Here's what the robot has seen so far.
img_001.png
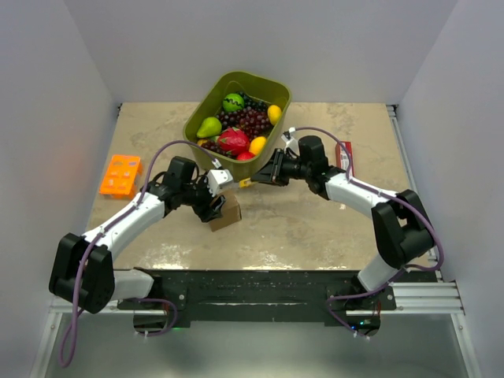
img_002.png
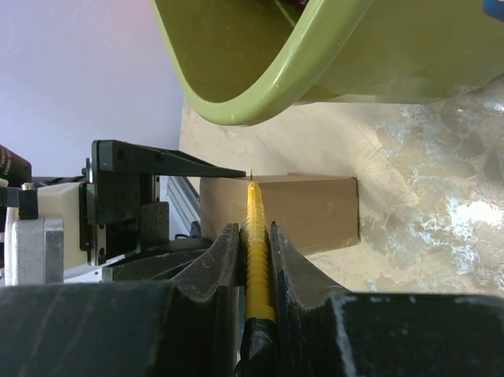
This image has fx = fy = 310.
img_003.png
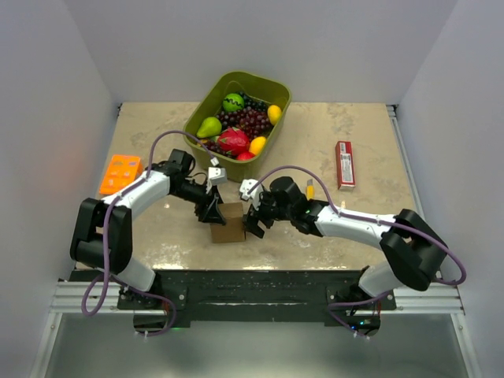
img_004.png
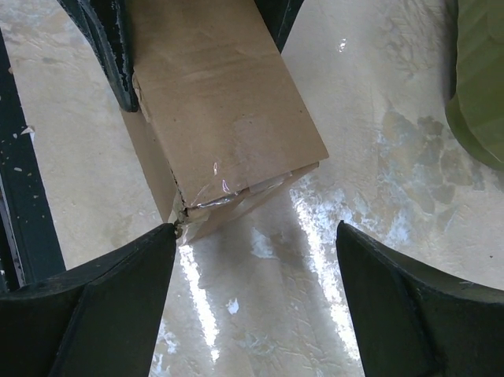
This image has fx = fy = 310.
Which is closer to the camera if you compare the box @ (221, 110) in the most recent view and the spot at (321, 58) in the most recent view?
the box @ (221, 110) in the most recent view

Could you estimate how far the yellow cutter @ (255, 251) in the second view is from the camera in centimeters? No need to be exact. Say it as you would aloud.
eleven centimetres

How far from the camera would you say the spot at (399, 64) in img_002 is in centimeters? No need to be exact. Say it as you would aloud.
eleven centimetres

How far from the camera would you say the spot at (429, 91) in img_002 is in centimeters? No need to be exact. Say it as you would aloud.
sixteen centimetres

